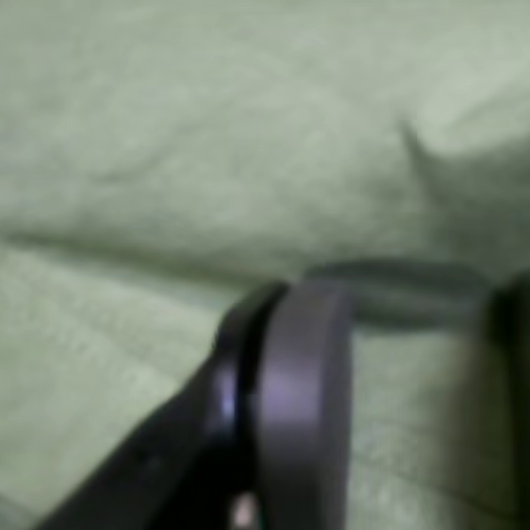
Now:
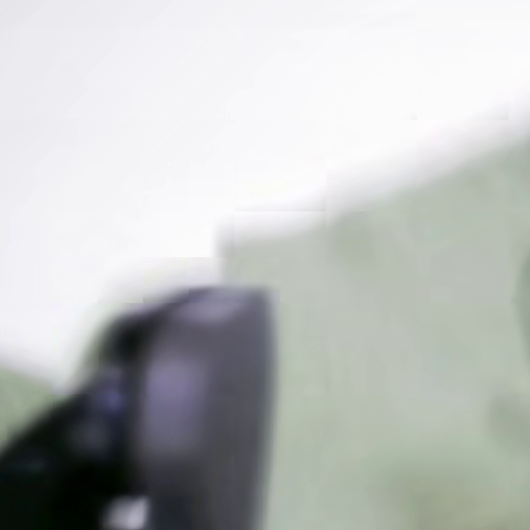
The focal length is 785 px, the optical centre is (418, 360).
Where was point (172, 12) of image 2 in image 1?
out of view
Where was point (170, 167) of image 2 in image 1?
out of view
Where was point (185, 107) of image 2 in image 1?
out of view
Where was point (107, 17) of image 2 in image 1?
out of view
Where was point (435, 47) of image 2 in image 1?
out of view
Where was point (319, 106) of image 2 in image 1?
out of view
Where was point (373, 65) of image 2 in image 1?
out of view
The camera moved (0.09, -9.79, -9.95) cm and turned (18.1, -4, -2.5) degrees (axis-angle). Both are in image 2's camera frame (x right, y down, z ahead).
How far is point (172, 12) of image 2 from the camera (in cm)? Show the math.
Same point in image 1: out of view, so can't triangulate
Depth ≈ 28.1 cm
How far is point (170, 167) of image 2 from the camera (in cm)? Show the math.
Same point in image 1: out of view, so can't triangulate
Depth ≈ 27.6 cm
